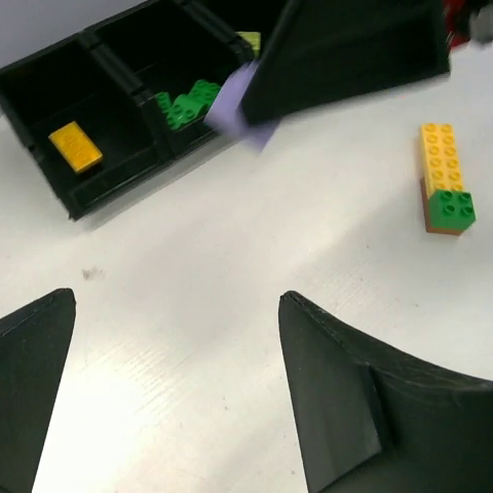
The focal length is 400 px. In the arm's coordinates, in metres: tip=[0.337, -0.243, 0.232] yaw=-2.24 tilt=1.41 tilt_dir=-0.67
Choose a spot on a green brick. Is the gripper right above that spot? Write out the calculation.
Green brick: pixel (451, 207)
Where the gripper would land: (192, 400)
Error right in the picture ≈ 0.243 m
Error up in the picture ≈ 0.160 m
Picture right, in the arm's axes = (cos(yaw), sin(yaw)) = (cos(-2.24), sin(-2.24)) = (-0.620, -0.784)
Picture up, in the arm's axes = (-sin(yaw), cos(yaw)) = (0.784, -0.620)
Move = error right × picture right + error up × picture up = 0.243 × (-0.620, -0.784) + 0.160 × (0.784, -0.620) = (-0.025, -0.290) m
Target = tip + move = (0.337, -0.243) + (-0.025, -0.290) = (0.312, -0.533) m
Length of the move = √((-0.025)² + (-0.290)²) = 0.291 m
Lined up (within 0.02 m)? 0.291 ≥ 0.02, so no
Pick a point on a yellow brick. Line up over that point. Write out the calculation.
Yellow brick: pixel (70, 139)
Where the gripper would land: (192, 400)
Error right in the picture ≈ -0.131 m
Error up in the picture ≈ 0.267 m
Picture right, in the arm's axes = (cos(yaw), sin(yaw)) = (cos(-2.24), sin(-2.24)) = (-0.620, -0.784)
Picture up, in the arm's axes = (-sin(yaw), cos(yaw)) = (0.784, -0.620)
Move = error right × picture right + error up × picture up = -0.131 × (-0.620, -0.784) + 0.267 × (0.784, -0.620) = (0.291, -0.063) m
Target = tip + move = (0.337, -0.243) + (0.291, -0.063) = (0.628, -0.306) m
Length of the move = √(0.291² + (-0.063)²) = 0.298 m
Already lined up (within 0.02 m)? 0.298 ≥ 0.02, so no
